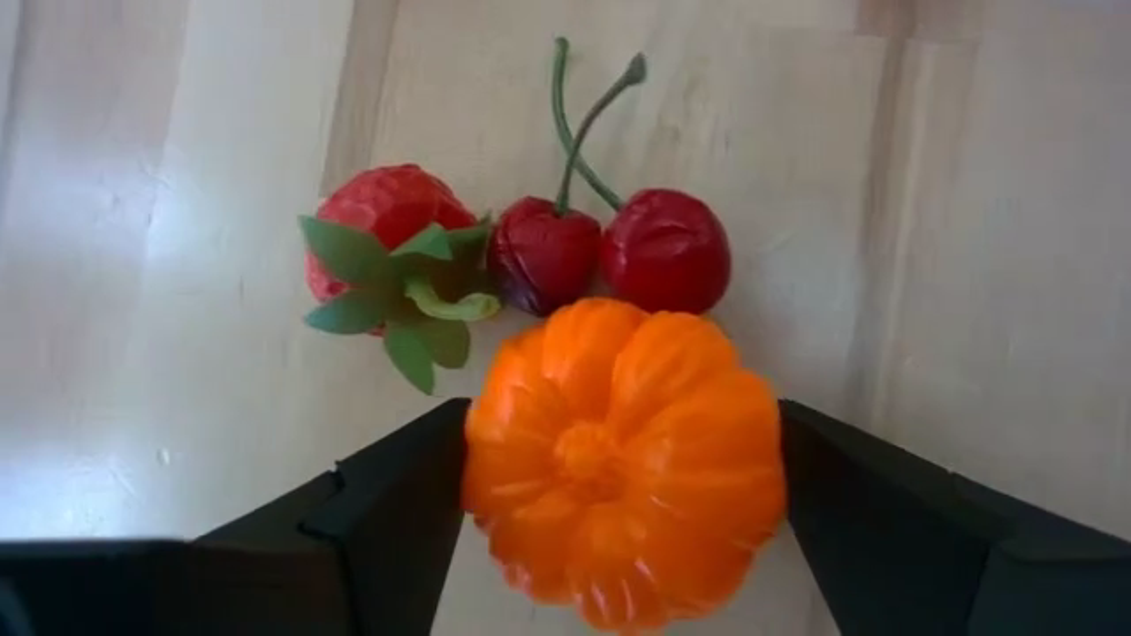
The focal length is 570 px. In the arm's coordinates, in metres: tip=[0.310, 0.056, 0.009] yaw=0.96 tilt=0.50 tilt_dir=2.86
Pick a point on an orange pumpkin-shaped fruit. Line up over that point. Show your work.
Orange pumpkin-shaped fruit: pixel (626, 476)
Spot straight below the gripper: (623, 423)
Error right in the image: about 0.002 m
Error up in the image: about -0.007 m
Image right, in the arm's axes = (cos(yaw), sin(yaw)) = (cos(0.96), sin(0.96)) = (0.574, 0.819)
Image up, in the arm's axes = (-sin(yaw), cos(yaw)) = (-0.819, 0.574)
Move = error right * image right + error up * image up = 0.002 * (0.574, 0.819) + (-0.007) * (-0.819, 0.574) = (0.007, -0.002) m
Goal = tip + move = (0.310, 0.056) + (0.007, -0.002) = (0.317, 0.054) m
Distance to move = sqrt(0.007^2 + (-0.002)^2) = 0.007 m
Lined up to begin with (within 0.02 m)? 0.007 < 0.02, so yes
